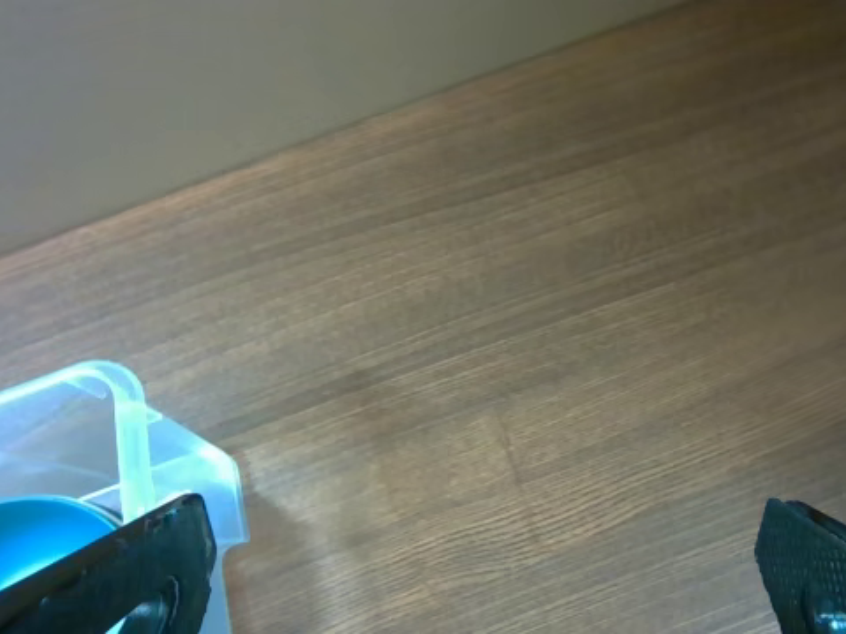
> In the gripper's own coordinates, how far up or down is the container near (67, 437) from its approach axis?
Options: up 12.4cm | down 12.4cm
down 12.4cm
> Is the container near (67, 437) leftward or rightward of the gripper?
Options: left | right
left
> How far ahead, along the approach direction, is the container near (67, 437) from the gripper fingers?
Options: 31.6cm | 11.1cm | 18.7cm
18.7cm
